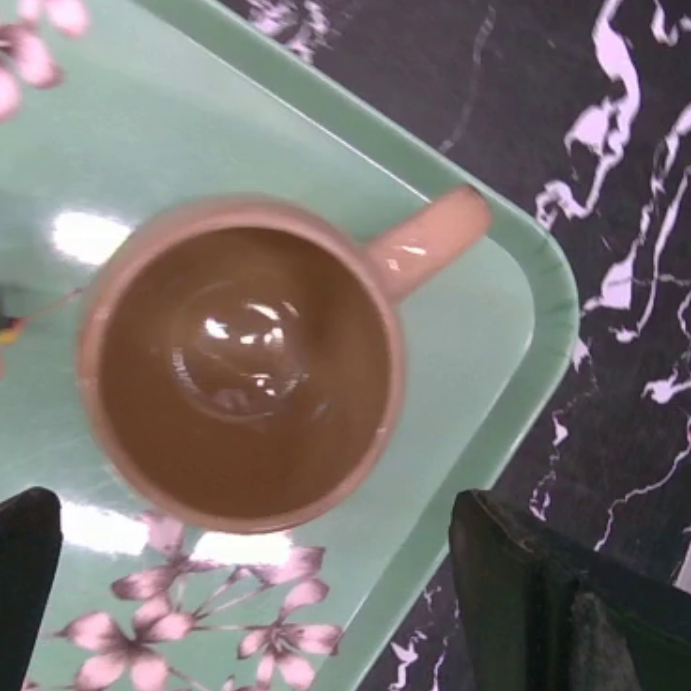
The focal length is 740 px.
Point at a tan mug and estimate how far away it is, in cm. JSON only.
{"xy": [241, 359], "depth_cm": 27.1}
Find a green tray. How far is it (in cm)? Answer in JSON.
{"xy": [258, 130], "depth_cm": 26.8}
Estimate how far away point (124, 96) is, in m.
0.26
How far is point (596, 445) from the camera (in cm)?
30.8
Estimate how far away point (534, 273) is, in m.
0.28
